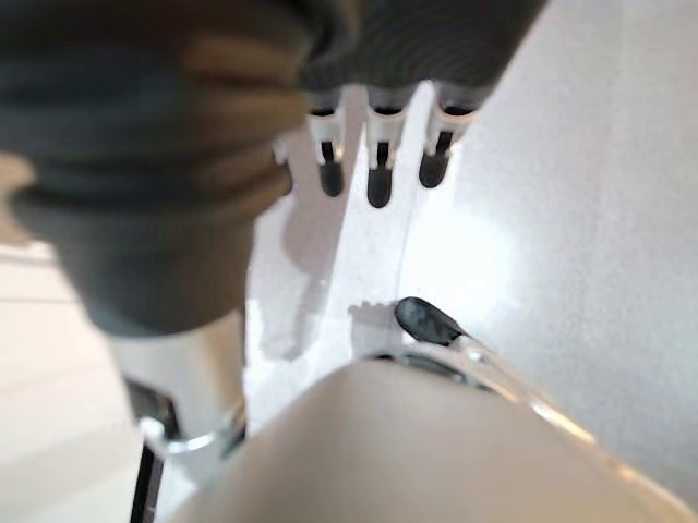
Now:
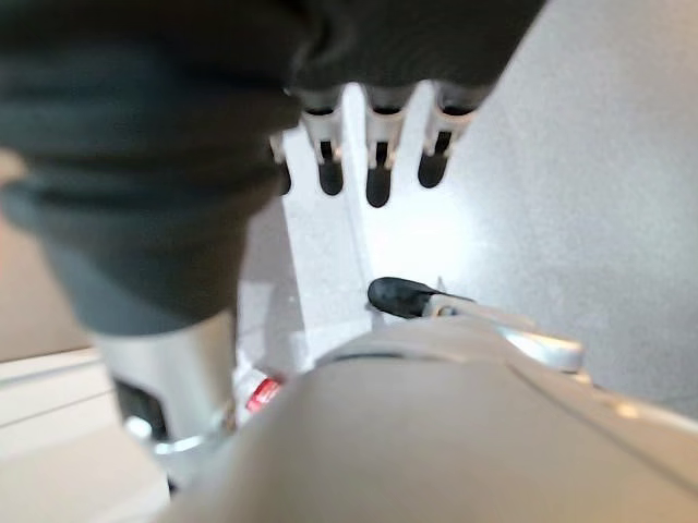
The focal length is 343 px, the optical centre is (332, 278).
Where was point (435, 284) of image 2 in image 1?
[465, 324]
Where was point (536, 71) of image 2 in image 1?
[650, 157]
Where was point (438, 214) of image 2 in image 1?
[496, 258]
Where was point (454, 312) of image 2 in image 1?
[482, 359]
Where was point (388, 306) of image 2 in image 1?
[413, 327]
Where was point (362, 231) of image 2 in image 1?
[415, 245]
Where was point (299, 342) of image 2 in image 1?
[313, 325]
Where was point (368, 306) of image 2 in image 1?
[391, 318]
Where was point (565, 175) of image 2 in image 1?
[637, 271]
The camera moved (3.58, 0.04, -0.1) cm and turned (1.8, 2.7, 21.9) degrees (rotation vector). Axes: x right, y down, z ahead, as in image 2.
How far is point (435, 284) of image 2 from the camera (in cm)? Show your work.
Same point in image 1: (465, 324)
Lens distortion: small
Corrected for the turn = (465, 324) rotated by (-1.8, -2.7, -21.9) degrees = (457, 285)
Shift in x = 457 - 435 = 22 px
Pixels from centre = 457 - 332 = 125 px
Depth = (focal length * move right - pixels from centre * move ahead) / shift = (343 * 3.58 - 125 * (-0.1)) / 22 = (1227.94 - (-12.5)) / 22 = 1240.44 / 22 = 56.4 cm
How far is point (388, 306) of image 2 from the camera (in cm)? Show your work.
Same point in image 1: (413, 327)
Lens distortion: small
Corrected for the turn = (413, 327) rotated by (-1.8, -2.7, -21.9) degrees = (411, 307)
Shift in x = 411 - 388 = 23 px
Pixels from centre = 411 - 332 = 79 px
Depth = (focal length * move right - pixels from centre * move ahead) / shift = (343 * 3.58 - 79 * (-0.1)) / 23 = (1227.94 - (-7.9)) / 23 = 1235.84 / 23 = 53.7 cm
